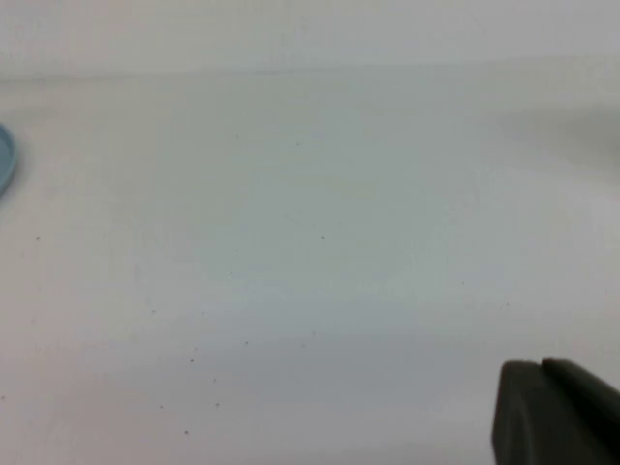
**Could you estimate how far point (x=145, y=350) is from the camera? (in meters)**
0.294 m.

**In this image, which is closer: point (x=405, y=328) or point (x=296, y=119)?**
Point (x=405, y=328).

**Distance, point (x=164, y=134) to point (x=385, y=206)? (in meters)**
0.181 m.

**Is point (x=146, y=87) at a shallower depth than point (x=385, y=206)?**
No.

